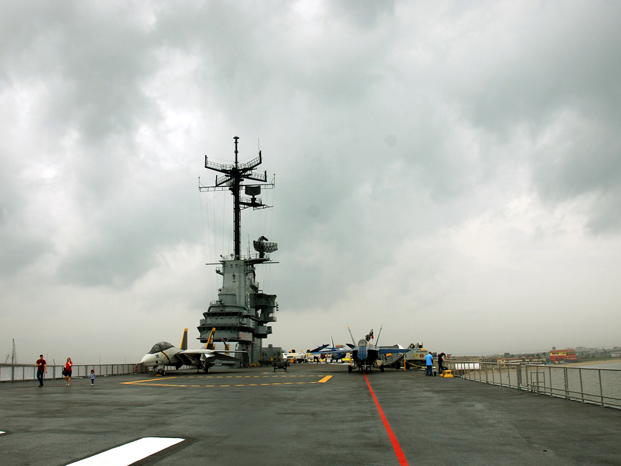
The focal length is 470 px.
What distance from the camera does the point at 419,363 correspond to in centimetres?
4622

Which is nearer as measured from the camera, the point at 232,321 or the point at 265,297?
the point at 232,321

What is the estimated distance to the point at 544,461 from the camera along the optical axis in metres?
7.34

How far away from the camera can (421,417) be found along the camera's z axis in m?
12.1

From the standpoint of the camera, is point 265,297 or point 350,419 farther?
point 265,297

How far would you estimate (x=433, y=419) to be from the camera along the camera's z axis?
38.4 feet

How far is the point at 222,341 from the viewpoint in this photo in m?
49.4

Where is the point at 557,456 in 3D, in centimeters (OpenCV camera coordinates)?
(394, 360, 770)

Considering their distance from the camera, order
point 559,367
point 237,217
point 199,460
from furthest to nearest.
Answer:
1. point 237,217
2. point 559,367
3. point 199,460

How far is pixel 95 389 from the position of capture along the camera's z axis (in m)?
22.2

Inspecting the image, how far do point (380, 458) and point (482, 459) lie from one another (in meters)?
1.56

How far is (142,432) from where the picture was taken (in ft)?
31.5

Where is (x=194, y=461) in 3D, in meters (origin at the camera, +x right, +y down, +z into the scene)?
(-1.79, 3.55, 7.05)

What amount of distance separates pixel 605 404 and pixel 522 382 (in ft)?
27.6

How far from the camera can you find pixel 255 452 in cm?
779

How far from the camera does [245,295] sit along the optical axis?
55857mm

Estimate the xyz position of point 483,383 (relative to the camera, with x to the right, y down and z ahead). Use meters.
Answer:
(9.25, 8.14, 25.71)

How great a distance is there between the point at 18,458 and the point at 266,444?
13.5ft

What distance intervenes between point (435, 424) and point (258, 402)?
7050mm

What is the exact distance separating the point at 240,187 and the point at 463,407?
51.4 metres

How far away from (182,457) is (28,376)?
99.9 ft

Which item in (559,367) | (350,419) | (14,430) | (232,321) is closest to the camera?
(14,430)

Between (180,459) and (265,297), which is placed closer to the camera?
(180,459)
